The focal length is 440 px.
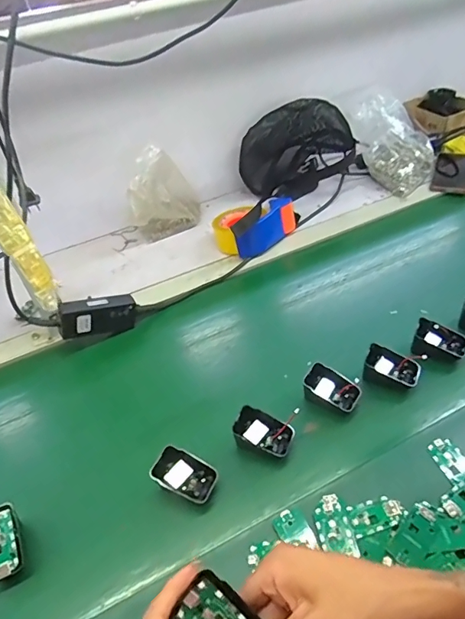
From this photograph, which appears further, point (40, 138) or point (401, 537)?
point (40, 138)

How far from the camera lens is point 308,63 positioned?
164.4 cm

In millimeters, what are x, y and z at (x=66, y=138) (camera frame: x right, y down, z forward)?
(-325, -334, 861)

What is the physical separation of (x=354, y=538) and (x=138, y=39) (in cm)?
81.9

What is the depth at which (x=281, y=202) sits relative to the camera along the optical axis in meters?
0.825

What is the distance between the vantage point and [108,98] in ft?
2.795

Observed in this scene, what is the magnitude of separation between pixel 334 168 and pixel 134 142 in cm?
44.7

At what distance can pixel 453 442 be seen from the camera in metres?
0.505

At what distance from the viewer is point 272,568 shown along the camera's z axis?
0.305 meters

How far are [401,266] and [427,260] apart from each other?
0.063 m

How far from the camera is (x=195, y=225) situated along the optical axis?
0.920 metres

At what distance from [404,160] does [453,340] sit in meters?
0.482

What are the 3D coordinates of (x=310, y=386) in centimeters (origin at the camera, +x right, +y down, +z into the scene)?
(9.8, 9.7, 55.6)

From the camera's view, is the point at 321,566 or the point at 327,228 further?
the point at 327,228

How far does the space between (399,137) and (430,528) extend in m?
0.808

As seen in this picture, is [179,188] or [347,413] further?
[179,188]

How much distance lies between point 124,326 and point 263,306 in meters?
0.280

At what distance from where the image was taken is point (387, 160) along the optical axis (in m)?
0.950

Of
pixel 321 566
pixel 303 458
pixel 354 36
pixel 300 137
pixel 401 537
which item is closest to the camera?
pixel 321 566

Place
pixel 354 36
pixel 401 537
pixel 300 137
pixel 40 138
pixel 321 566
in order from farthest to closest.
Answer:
pixel 354 36
pixel 300 137
pixel 40 138
pixel 401 537
pixel 321 566

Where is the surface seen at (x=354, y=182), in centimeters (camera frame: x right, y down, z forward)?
(28.2, -29.4, 101.7)

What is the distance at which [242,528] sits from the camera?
46.6cm

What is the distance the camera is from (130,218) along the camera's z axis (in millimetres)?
957
